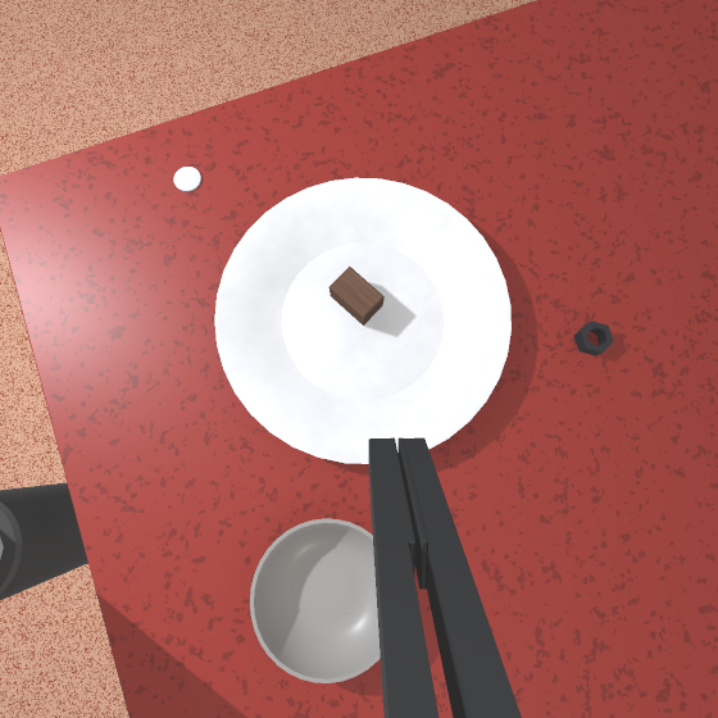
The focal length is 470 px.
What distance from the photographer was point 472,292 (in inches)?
16.37

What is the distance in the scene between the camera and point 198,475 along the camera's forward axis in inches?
15.64

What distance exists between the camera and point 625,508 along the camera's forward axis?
39.5 centimetres

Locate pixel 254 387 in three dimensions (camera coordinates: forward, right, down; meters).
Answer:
(0.392, -0.087, 0.024)

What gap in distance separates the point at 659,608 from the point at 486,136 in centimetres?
44.4

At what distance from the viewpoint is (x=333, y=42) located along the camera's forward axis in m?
1.254

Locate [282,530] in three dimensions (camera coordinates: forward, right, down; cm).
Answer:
(38.9, -6.3, 14.2)

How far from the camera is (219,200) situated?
1.461 feet

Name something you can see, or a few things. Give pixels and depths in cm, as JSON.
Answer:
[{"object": "bowl", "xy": [318, 601], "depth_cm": 37.5}, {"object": "nut", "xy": [599, 332], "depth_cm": 41.7}, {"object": "block", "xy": [357, 295], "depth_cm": 39.5}, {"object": "coin", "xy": [187, 178], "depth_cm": 44.7}, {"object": "plate", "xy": [344, 360], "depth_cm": 41.3}]

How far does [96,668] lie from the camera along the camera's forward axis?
37.94 inches

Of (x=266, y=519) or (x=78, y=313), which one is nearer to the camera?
(x=266, y=519)

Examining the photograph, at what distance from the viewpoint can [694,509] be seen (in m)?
0.395

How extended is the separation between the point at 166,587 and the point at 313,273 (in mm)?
291

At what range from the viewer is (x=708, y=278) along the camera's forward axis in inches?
17.10

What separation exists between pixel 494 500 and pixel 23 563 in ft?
1.257

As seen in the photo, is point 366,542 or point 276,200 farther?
point 276,200

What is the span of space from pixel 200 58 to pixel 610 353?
4.299ft

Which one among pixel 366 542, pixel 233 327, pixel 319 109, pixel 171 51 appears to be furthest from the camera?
pixel 171 51
